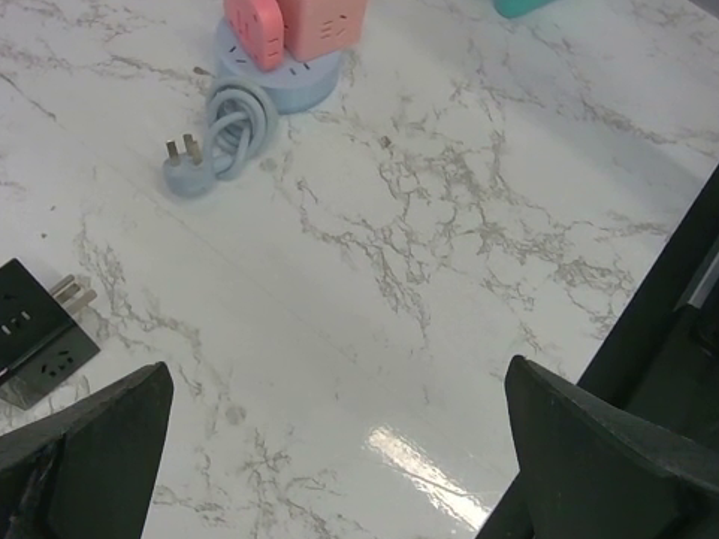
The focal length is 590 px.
Question: If you average the pixel positions of the black cube socket at [8, 330] and the pink plug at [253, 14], is the result to the left or right of the pink plug?
Answer: Left.

Question: Splitting the image with a vertical line between the black cube socket at [8, 330] and the pink plug, is the black cube socket at [8, 330] in the left or right part?
Answer: Left.

